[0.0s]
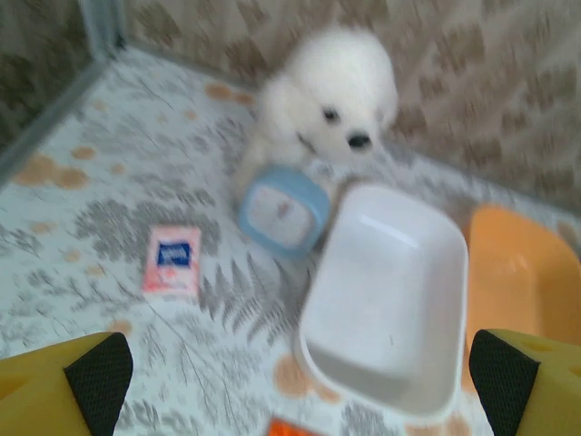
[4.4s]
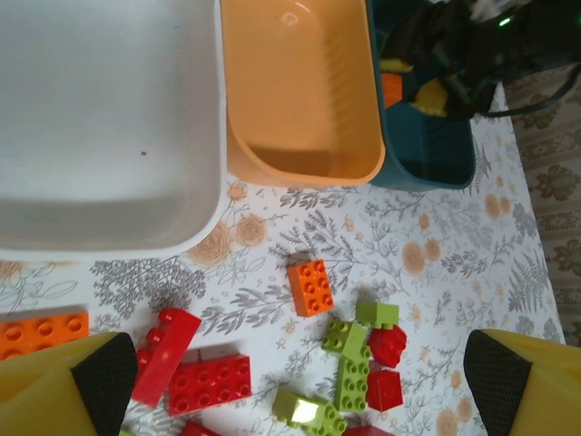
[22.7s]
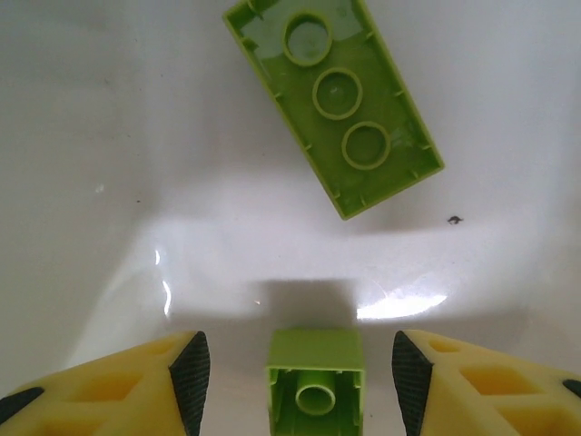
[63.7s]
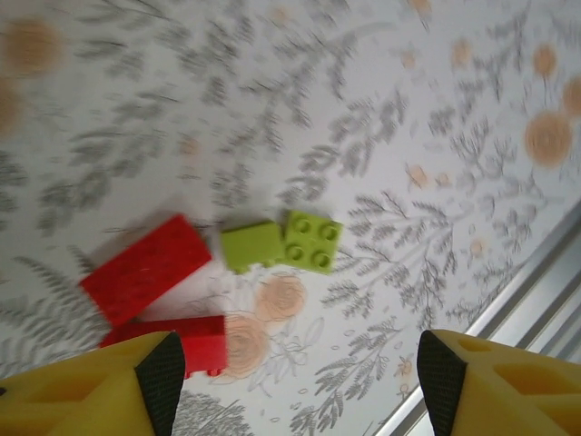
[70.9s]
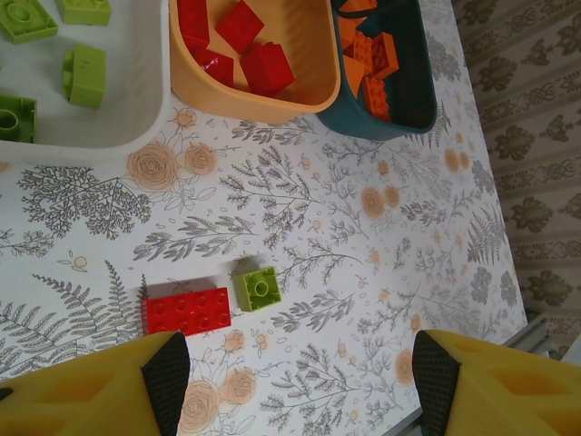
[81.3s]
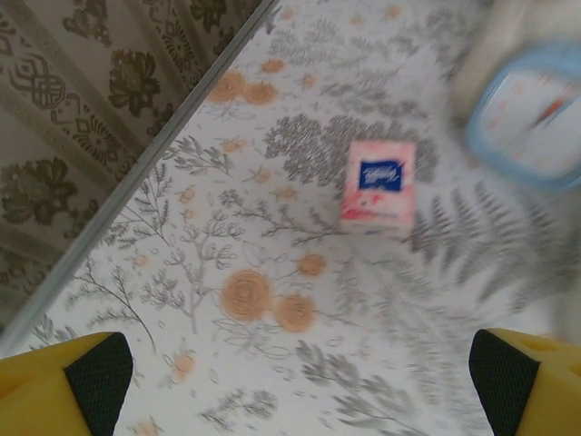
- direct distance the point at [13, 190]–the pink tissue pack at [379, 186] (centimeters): 30.2
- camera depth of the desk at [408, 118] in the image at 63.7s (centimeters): 23.2
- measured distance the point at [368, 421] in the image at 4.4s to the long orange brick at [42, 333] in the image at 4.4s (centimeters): 30.2
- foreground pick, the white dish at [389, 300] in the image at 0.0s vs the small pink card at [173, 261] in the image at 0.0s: small pink card
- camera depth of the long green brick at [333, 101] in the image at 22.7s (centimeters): 9.3
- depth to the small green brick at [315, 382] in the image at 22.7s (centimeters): 11.3
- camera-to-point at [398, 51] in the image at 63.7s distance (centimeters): 22.9
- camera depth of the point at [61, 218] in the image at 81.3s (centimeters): 34.6
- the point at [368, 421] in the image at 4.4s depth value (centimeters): 35.6
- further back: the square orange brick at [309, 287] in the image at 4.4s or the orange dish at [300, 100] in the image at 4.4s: orange dish
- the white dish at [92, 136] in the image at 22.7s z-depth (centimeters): 12.0
